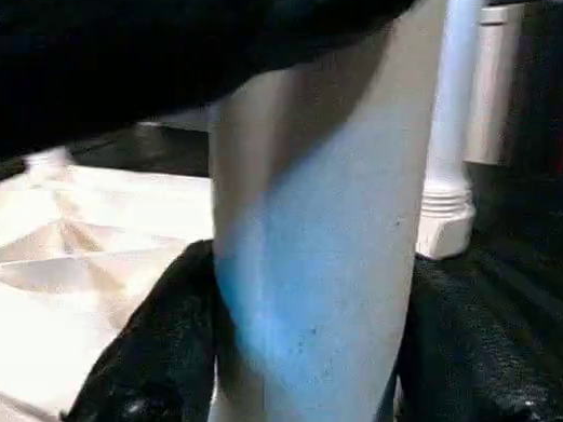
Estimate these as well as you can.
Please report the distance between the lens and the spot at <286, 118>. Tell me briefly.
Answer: The camera sees the spot at <286, 118> at a depth of 6.8 centimetres.
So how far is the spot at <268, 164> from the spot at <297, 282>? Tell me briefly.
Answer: Measured point to point, the spot at <268, 164> and the spot at <297, 282> are 2.1 centimetres apart.
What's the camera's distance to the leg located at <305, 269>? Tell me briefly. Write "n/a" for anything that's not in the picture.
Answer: The leg located at <305, 269> lies at roughly 7.4 centimetres from the camera.
